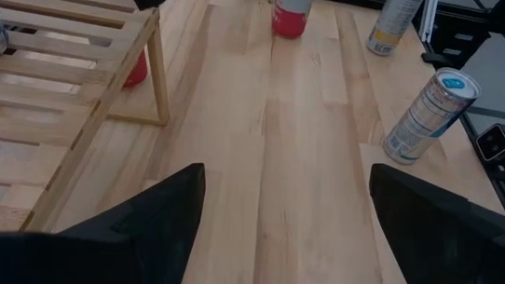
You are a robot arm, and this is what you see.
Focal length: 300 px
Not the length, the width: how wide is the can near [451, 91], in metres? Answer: 0.049 m
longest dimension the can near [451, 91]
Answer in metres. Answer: 0.142 m
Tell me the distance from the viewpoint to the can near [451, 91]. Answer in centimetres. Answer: 33.5 cm
